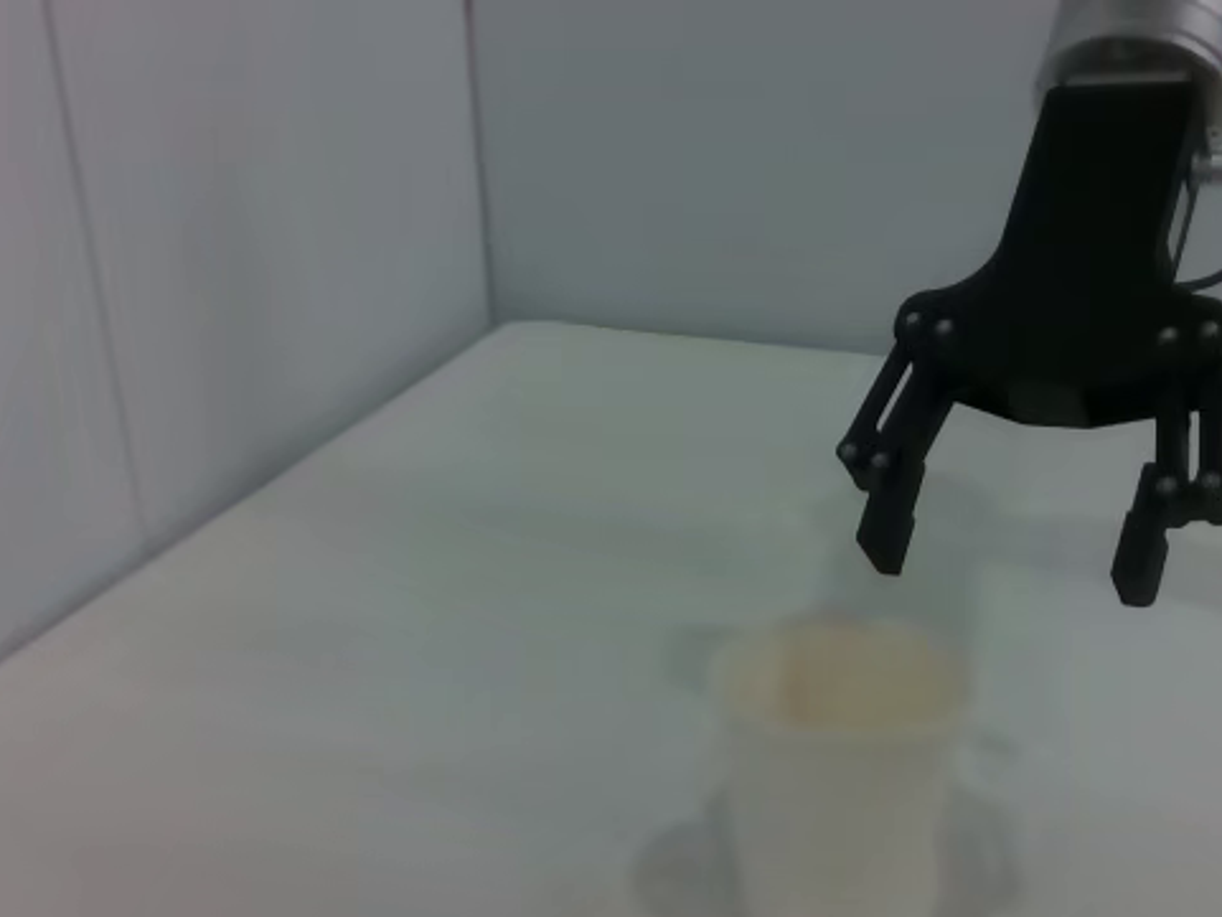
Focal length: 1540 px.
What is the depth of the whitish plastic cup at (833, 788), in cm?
43.2
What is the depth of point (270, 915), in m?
0.46
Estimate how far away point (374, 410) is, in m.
0.87
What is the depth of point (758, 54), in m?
0.88
